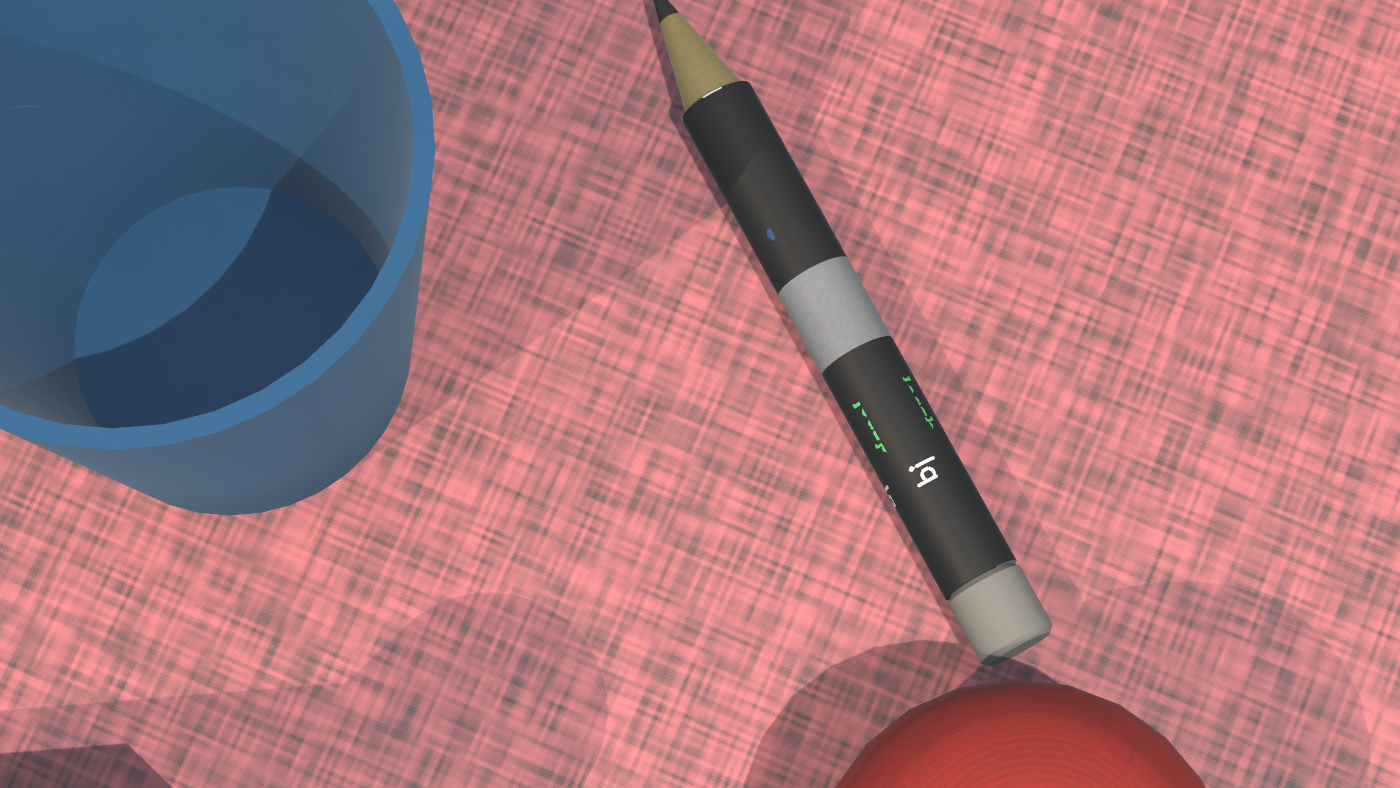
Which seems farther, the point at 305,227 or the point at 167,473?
the point at 305,227

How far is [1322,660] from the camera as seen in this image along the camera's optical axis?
1.642 ft

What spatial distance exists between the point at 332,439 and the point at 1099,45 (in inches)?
6.15

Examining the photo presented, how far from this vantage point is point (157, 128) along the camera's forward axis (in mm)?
496

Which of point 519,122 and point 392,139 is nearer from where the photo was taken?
point 392,139

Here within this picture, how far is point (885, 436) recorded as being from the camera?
49.8 centimetres

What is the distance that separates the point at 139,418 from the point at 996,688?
154 millimetres

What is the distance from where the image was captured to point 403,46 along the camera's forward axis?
1.394 feet

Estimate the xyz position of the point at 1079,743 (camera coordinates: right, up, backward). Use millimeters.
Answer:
(56, -51, -443)

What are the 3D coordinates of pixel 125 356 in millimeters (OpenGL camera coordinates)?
(-97, 6, -511)

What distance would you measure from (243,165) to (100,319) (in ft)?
0.117

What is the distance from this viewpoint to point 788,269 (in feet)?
1.660

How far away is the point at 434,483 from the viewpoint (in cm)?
50.9

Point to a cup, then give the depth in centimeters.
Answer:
(210,239), 51.6 centimeters

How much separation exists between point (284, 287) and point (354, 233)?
0.015 metres

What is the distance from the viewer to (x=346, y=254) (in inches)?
20.30

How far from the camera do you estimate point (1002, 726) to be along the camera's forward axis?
1.462 ft

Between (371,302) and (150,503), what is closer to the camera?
(371,302)
